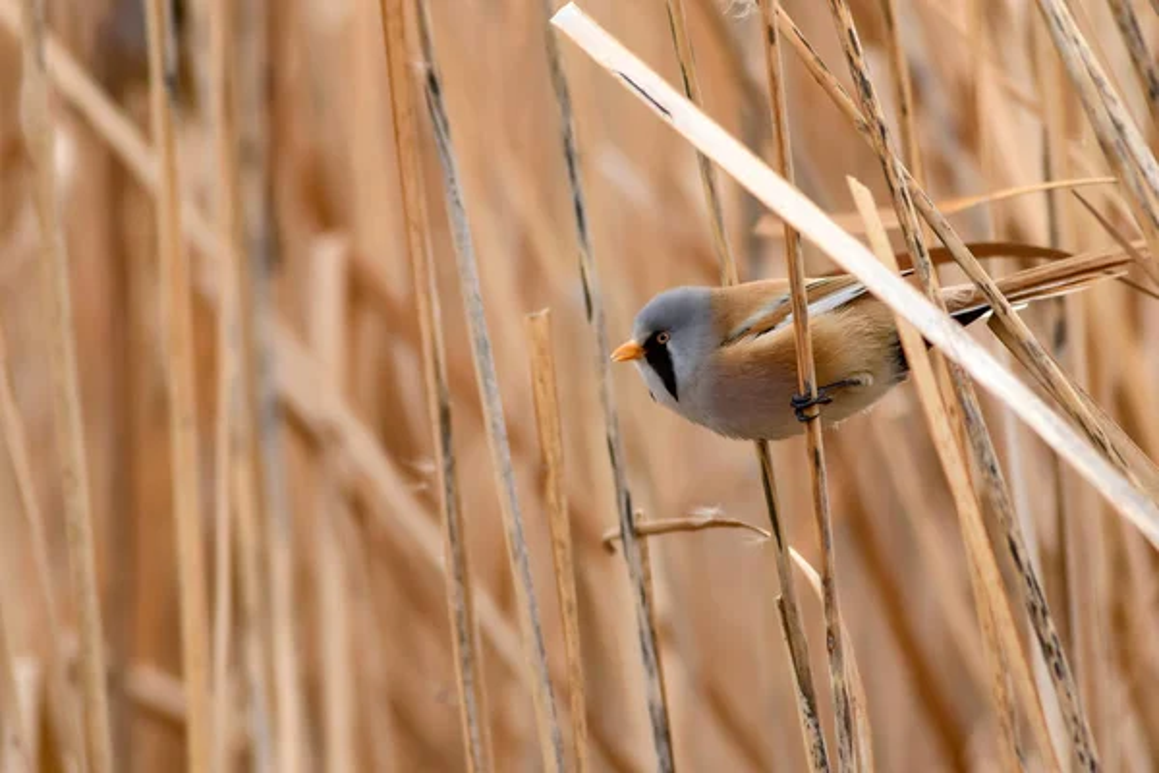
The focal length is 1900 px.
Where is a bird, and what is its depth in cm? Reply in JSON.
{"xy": [758, 346], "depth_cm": 56.6}
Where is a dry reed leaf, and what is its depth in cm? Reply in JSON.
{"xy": [947, 205], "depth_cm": 49.8}
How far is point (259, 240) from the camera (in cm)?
64.8
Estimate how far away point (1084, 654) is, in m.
0.576
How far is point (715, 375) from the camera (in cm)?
56.7
